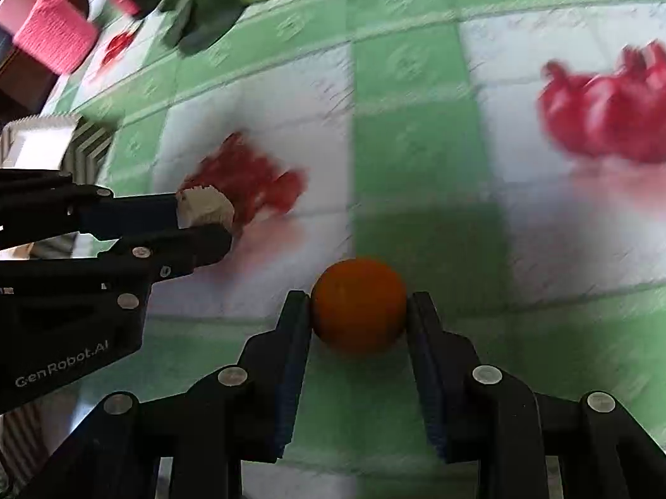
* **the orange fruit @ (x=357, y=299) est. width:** 0.028 m
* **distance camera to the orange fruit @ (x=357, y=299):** 0.109 m
